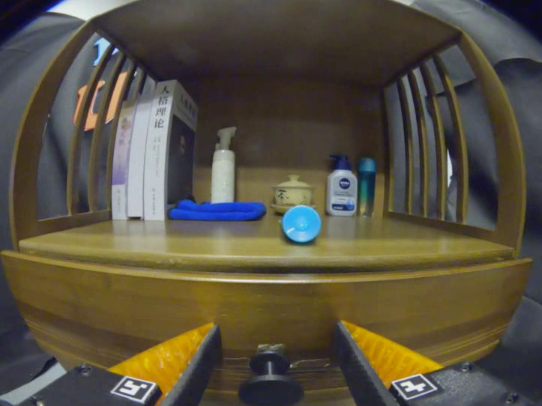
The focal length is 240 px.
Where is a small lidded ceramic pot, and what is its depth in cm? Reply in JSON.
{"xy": [292, 192], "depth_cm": 41.7}
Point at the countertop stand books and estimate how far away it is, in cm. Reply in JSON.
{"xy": [153, 154], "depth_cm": 31.4}
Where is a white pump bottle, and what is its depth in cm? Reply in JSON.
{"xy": [223, 167], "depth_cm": 43.3}
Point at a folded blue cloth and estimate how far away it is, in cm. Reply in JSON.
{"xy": [217, 210], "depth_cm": 35.1}
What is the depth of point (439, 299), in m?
0.14
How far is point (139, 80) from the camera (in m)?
0.32
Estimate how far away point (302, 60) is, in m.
0.36
